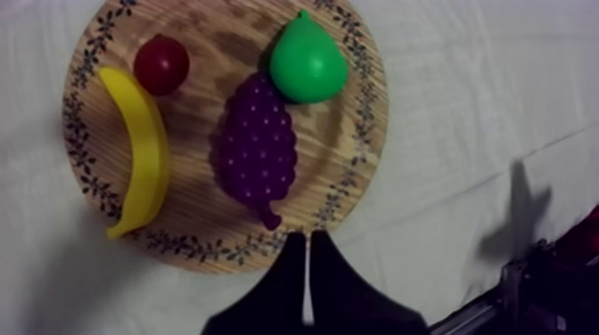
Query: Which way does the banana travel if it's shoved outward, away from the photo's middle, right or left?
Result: Left
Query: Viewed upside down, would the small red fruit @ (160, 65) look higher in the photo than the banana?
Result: No
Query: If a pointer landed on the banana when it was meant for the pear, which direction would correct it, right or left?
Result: Right
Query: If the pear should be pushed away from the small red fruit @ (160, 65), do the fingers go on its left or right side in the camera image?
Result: Left
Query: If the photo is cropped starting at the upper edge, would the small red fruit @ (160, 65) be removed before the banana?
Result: Yes
